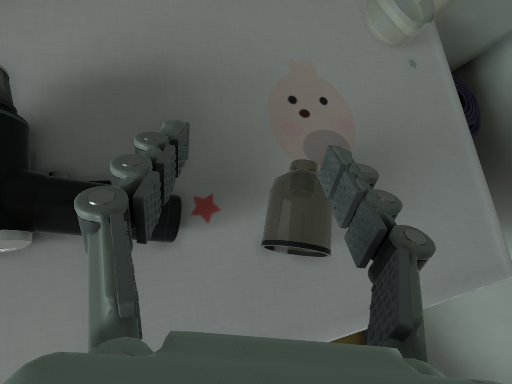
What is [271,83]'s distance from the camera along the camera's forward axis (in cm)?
29.2

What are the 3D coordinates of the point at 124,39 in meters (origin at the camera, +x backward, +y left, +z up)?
(-0.247, 0.117, 0.136)

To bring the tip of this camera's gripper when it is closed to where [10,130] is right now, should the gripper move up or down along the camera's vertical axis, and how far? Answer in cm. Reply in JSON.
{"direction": "up", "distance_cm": 2.1}

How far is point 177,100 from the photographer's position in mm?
251

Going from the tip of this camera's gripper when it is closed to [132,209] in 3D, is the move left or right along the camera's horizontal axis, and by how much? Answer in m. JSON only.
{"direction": "left", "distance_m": 0.047}

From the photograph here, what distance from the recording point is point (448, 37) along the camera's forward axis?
1.791ft

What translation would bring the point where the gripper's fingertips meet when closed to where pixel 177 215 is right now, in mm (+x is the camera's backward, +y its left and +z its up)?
(-45, 56, -32)

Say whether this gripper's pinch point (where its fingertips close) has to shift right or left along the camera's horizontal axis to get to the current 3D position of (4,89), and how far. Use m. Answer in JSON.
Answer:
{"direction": "left", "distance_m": 0.162}

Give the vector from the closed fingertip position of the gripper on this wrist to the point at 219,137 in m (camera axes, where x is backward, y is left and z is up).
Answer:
(-0.109, 0.035, 0.035)

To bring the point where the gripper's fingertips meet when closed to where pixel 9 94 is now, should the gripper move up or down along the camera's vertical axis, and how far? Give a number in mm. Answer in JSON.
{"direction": "up", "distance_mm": 49}

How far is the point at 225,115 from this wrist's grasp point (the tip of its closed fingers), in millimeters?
133

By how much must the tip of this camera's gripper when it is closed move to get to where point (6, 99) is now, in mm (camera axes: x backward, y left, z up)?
(-27, 159, 43)

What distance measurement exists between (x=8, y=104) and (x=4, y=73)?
0.025 m

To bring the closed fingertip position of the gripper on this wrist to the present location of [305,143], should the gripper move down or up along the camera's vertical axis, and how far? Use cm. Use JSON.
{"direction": "up", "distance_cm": 3.5}

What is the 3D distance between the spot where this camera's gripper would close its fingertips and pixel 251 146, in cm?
12.2

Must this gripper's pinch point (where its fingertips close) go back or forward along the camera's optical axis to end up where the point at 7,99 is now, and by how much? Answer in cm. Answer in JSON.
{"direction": "forward", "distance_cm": 2.9}

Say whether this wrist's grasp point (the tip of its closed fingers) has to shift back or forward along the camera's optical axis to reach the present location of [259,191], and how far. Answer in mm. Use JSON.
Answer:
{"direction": "forward", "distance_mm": 111}

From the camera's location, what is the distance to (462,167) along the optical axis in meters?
0.371
